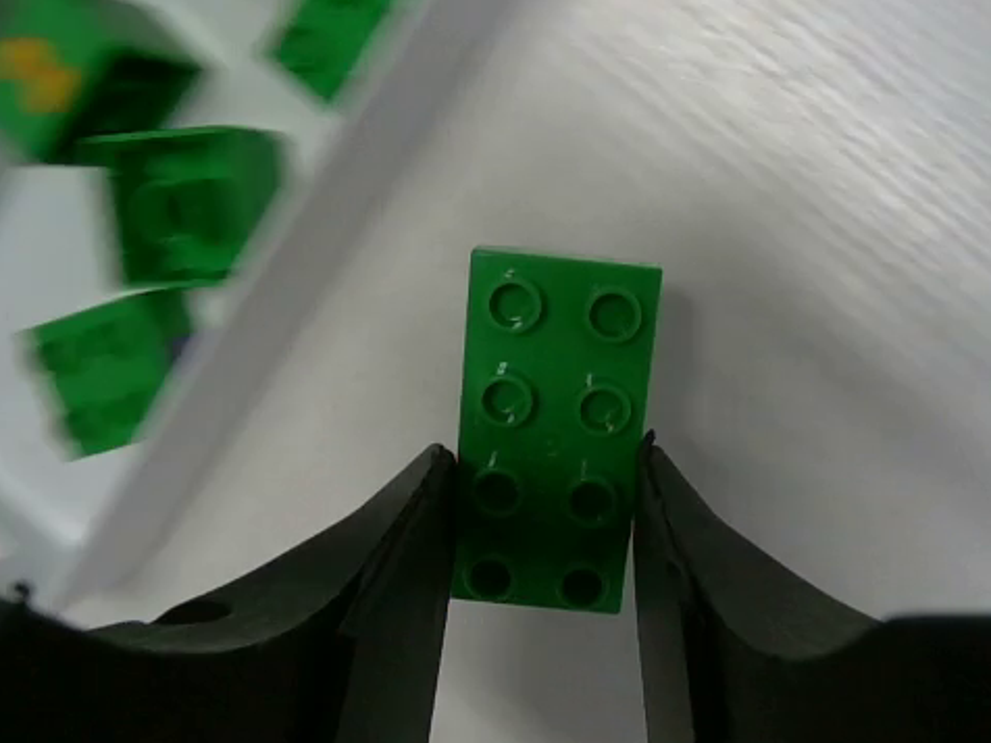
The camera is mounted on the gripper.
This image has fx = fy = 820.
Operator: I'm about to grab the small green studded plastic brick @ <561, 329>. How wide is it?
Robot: approximately 30 millimeters
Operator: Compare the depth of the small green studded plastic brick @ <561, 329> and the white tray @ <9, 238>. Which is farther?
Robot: the white tray
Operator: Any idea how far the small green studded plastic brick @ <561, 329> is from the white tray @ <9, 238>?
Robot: approximately 146 millimeters
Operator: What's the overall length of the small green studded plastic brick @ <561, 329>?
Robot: approximately 60 millimeters
